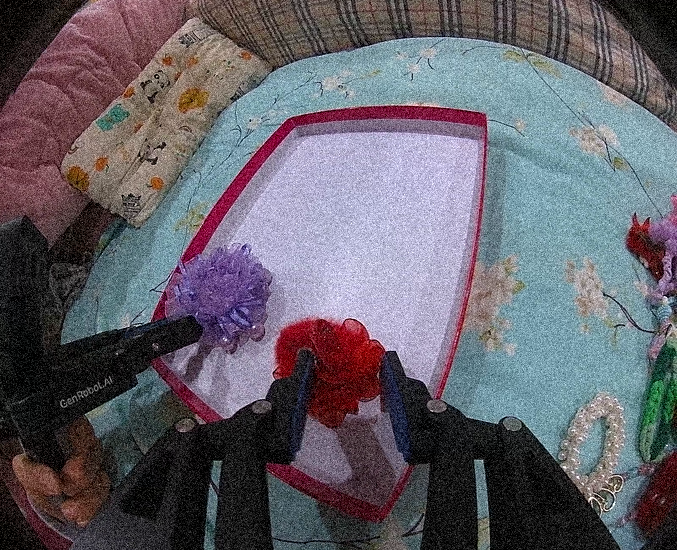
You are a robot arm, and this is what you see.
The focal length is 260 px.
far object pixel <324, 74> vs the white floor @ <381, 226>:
pixel <324, 74>
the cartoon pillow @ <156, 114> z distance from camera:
0.317 m
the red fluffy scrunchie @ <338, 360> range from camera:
0.115 m
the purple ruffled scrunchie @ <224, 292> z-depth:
0.158 m
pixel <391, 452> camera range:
0.113 m
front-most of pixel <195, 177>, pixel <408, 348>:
pixel <408, 348>
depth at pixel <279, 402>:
0.082 m
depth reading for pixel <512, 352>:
0.116 m
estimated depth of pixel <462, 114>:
0.171 m
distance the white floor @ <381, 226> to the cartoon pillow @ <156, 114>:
0.502 m
